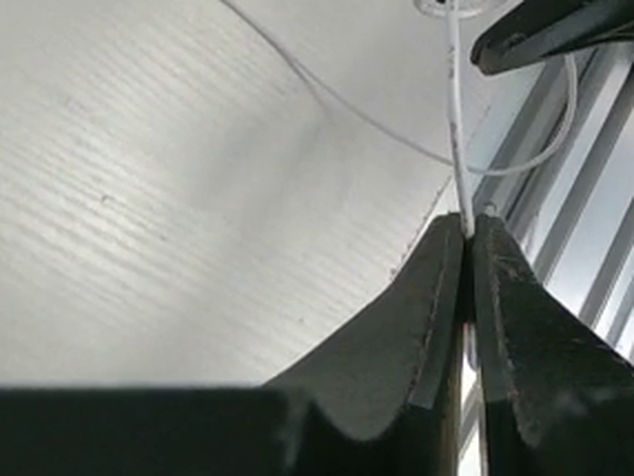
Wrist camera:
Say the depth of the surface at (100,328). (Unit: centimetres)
From where the picture was taken, the surface at (100,328) is about 30.5 centimetres away.
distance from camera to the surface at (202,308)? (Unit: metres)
The camera sees the surface at (202,308) at a depth of 0.315 metres.
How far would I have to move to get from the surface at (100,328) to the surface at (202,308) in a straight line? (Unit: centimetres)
Measured point to point, the surface at (100,328) and the surface at (202,308) are 3.3 centimetres apart.
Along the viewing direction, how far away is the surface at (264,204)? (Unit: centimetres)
From where the picture was taken, the surface at (264,204) is about 32.4 centimetres away.
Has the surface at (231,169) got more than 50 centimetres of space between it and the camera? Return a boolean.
false
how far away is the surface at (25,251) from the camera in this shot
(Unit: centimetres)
From the viewpoint of this photo, the surface at (25,251) is 29.9 centimetres away.
